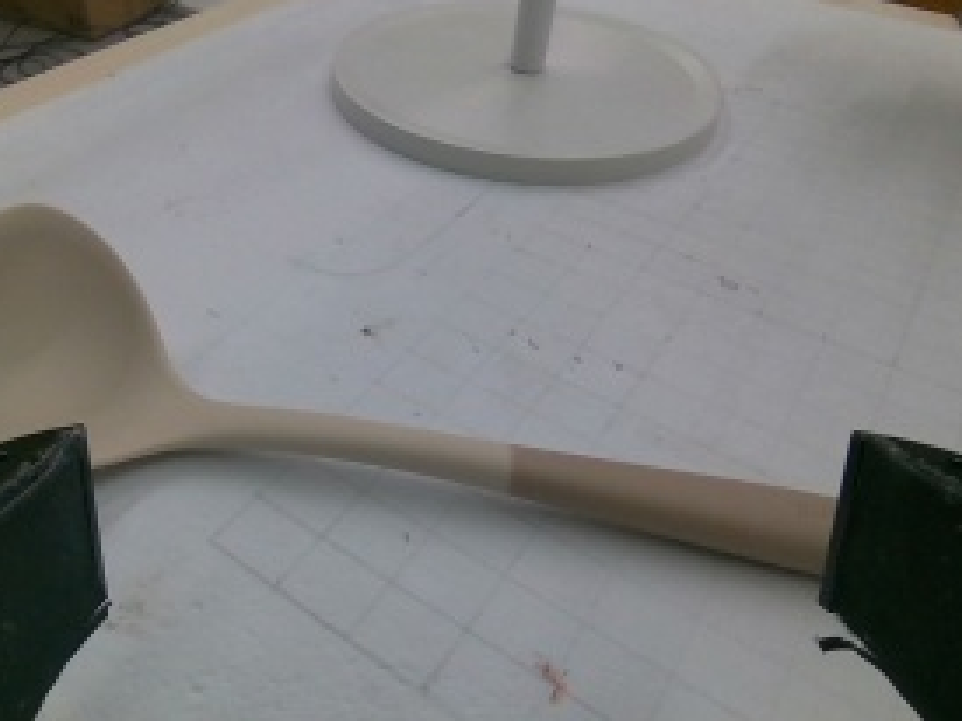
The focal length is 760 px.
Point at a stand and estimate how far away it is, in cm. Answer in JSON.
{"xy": [529, 103], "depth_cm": 38.3}
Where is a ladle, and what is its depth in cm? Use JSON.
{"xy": [169, 393], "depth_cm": 23.6}
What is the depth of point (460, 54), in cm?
42.2
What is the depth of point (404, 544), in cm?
21.2
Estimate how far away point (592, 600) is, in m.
0.20
